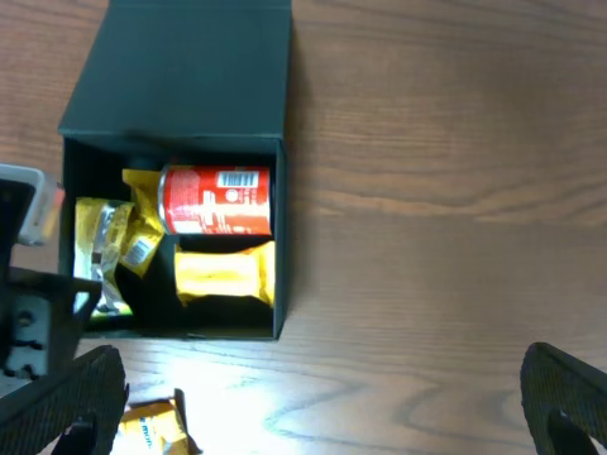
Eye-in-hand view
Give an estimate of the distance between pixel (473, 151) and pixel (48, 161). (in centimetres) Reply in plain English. Close to 46.1cm.
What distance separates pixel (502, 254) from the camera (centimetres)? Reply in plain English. I'd estimate 43.6cm.
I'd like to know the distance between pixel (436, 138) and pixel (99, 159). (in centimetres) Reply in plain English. That's roughly 35.5cm.
